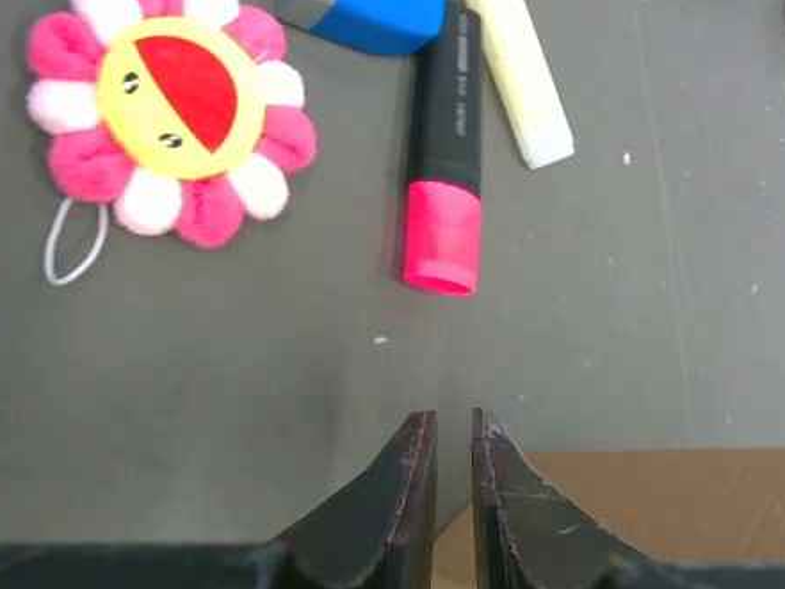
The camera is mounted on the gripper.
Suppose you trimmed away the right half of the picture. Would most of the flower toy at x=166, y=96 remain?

Yes

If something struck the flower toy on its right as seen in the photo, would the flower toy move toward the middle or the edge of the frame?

The edge

